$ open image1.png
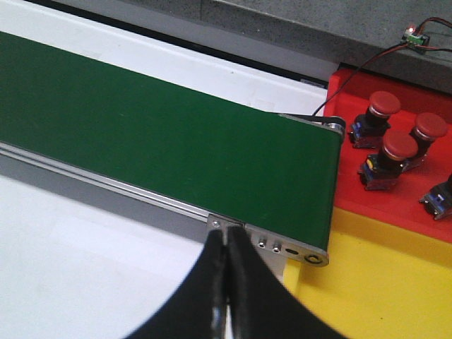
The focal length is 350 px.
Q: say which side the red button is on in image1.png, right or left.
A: right
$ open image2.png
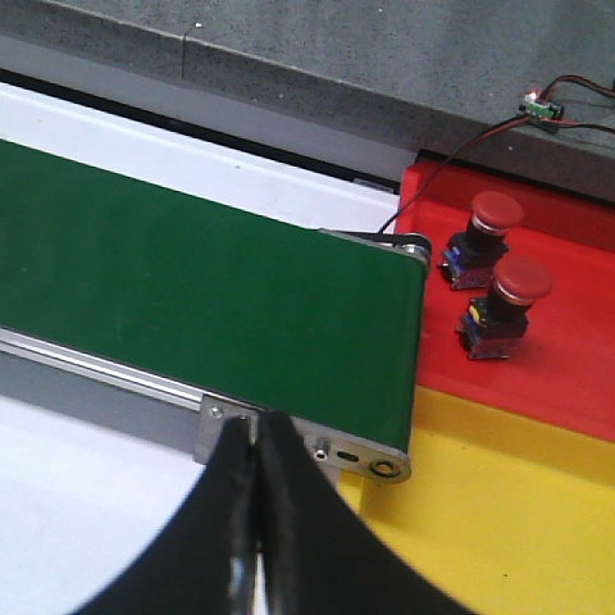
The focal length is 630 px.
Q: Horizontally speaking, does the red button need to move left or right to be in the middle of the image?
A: left
